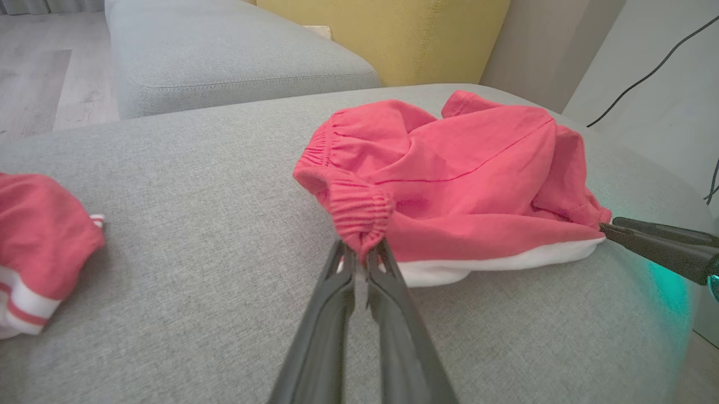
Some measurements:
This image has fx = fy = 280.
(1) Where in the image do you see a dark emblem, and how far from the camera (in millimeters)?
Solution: There isn't a dark emblem in this view.
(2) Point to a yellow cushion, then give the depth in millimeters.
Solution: (393, 33), 680 millimetres
